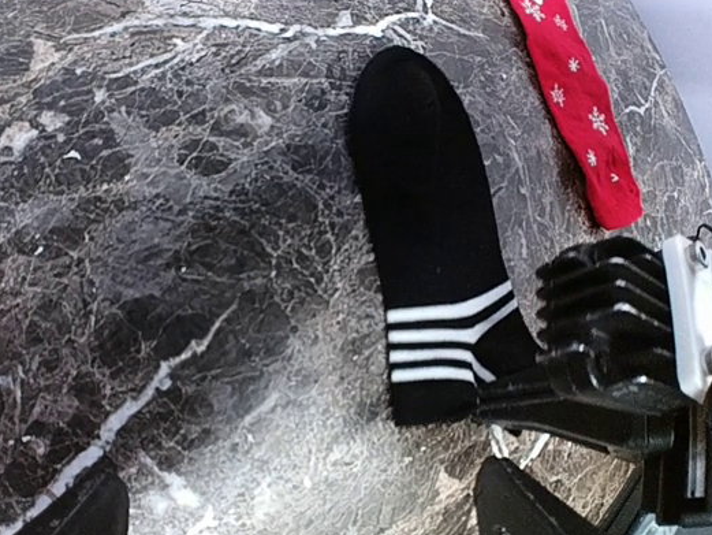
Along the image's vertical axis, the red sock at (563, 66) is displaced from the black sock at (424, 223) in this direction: up.
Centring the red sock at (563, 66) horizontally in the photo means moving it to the left.
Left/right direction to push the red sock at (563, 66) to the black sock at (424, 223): left.
